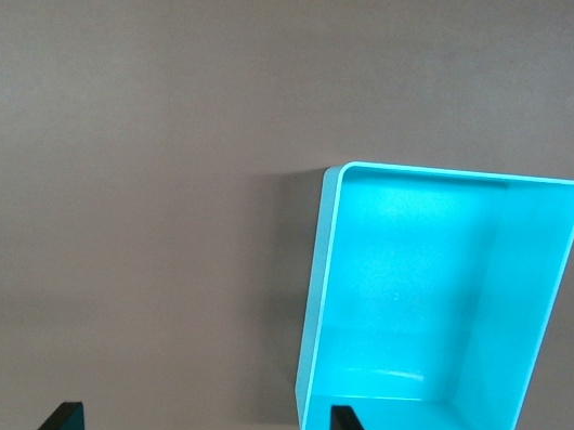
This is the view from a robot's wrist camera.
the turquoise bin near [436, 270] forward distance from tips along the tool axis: 36cm
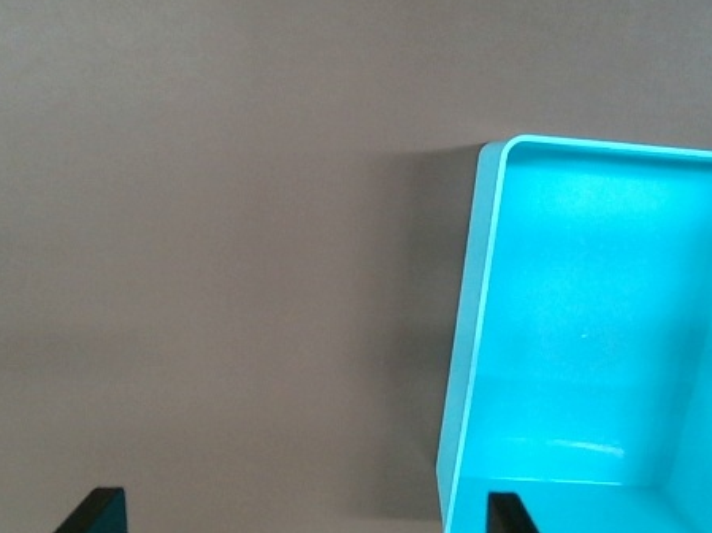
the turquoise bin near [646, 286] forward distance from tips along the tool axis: 36cm
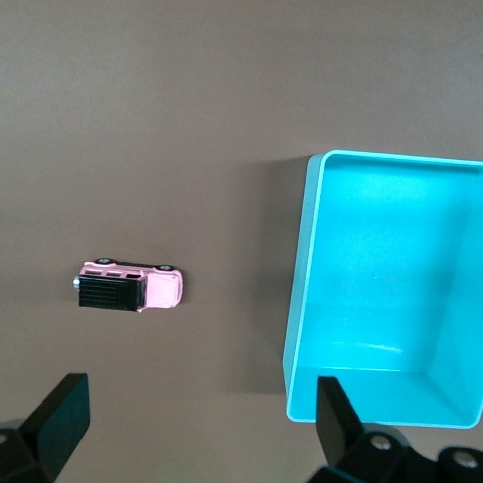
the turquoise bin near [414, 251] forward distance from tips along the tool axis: 36cm
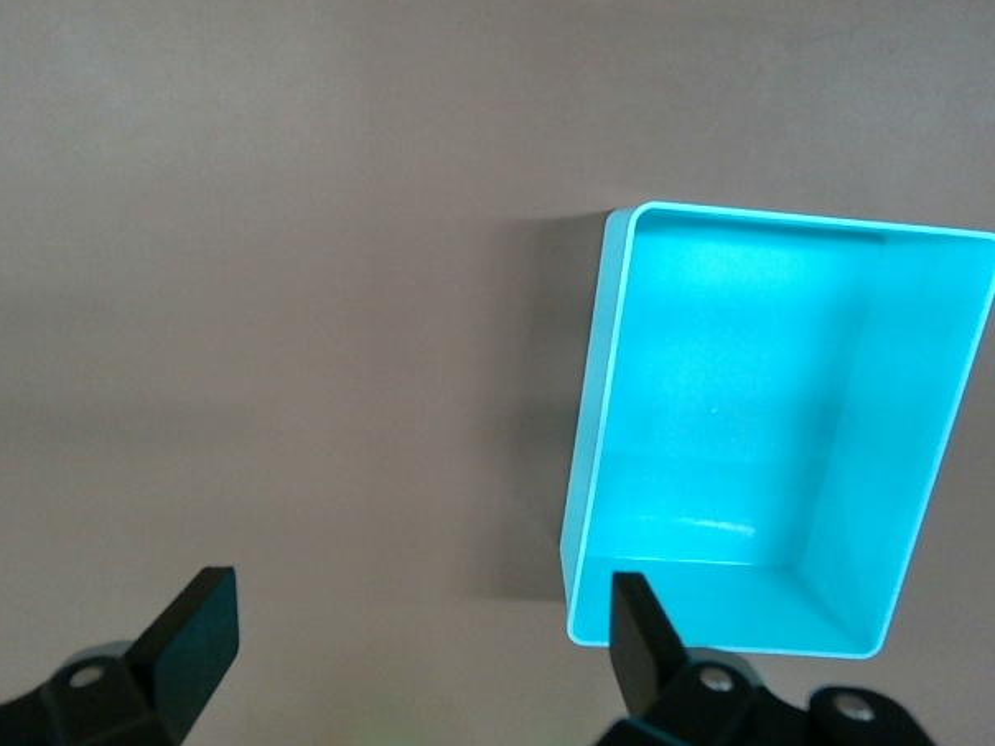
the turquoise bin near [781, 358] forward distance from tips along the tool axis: 36cm
